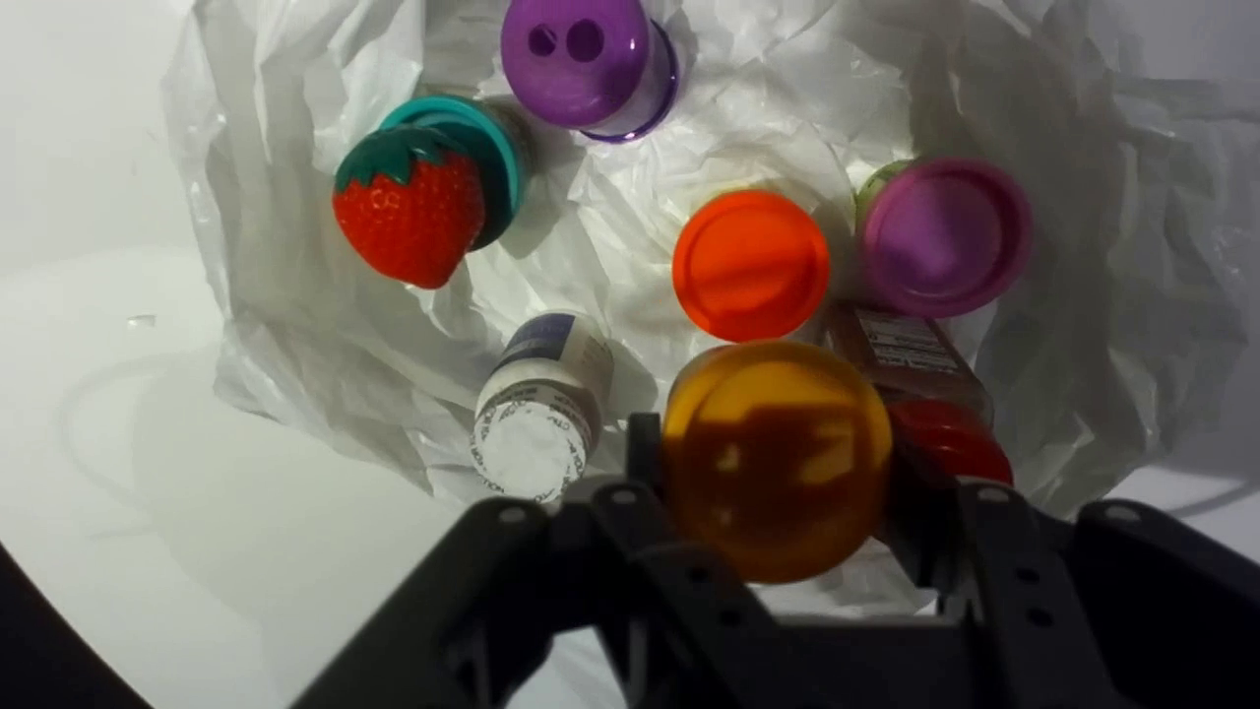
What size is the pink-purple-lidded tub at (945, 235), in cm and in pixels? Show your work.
True size ≈ 5.1 cm
Edge pixels: (938, 159), (953, 316)
Size in the image = √((953 − 938)² + (316 − 159)²) = 158 px
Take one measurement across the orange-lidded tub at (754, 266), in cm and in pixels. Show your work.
True size ≈ 5.1 cm
Edge pixels: (673, 275), (830, 255)
Size in the image = √((830 − 673)² + (275 − 255)²) = 158 px
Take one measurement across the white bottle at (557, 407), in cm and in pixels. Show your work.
True size ≈ 4.4 cm
Edge pixels: (480, 391), (603, 418)
Size in the image = √((603 − 480)² + (418 − 391)²) = 126 px
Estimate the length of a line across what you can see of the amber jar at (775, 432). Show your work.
True size ≈ 4.9 cm
Edge pixels: (768, 340), (788, 582)
Size in the image = √((788 − 768)² + (582 − 340)²) = 243 px
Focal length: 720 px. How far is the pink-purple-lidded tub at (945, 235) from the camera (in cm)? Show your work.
Depth = focal length × true size / size in the image = 720 × 5.1 / 158 = 23.2 cm
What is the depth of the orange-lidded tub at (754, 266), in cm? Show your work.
Depth = focal length × true size / size in the image = 720 × 5.1 / 158 = 23.2 cm
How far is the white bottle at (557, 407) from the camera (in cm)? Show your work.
Depth = focal length × true size / size in the image = 720 × 4.4 / 126 = 25.1 cm
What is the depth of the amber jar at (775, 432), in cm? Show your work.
Depth = focal length × true size / size in the image = 720 × 4.9 / 243 = 14.5 cm
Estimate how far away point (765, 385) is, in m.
0.145
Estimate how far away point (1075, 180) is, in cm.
22.4
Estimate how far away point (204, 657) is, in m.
0.429
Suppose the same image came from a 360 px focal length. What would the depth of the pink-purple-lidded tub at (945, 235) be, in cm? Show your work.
Depth = focal length × true size / size in the image = 360 × 5.1 / 158 = 11.6 cm
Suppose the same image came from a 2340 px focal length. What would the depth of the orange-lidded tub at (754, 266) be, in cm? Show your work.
Depth = focal length × true size / size in the image = 2340 × 5.1 / 158 = 75.5 cm
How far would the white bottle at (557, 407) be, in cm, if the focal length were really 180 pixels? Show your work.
Depth = focal length × true size / size in the image = 180 × 4.4 / 126 = 6.3 cm
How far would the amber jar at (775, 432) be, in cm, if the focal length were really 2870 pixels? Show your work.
Depth = focal length × true size / size in the image = 2870 × 4.9 / 243 = 57.9 cm
